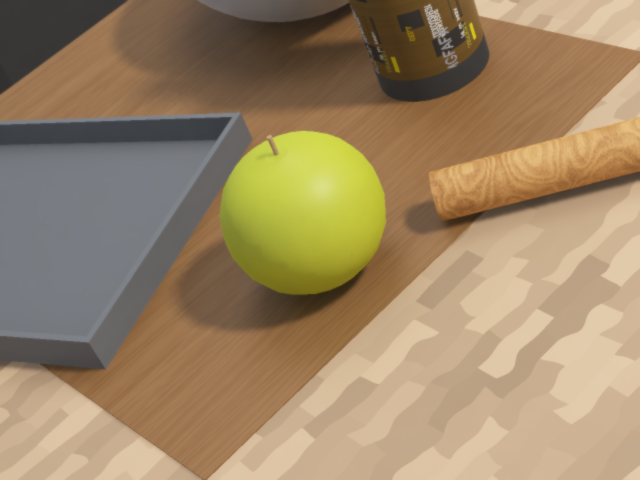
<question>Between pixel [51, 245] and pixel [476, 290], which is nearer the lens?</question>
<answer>pixel [476, 290]</answer>
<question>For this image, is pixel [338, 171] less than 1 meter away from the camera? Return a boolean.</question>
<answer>True</answer>
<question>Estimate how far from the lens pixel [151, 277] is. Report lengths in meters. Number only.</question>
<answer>0.665</answer>
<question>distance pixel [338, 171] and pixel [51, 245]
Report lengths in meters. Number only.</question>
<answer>0.220</answer>
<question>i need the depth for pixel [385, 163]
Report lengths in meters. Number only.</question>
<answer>0.685</answer>
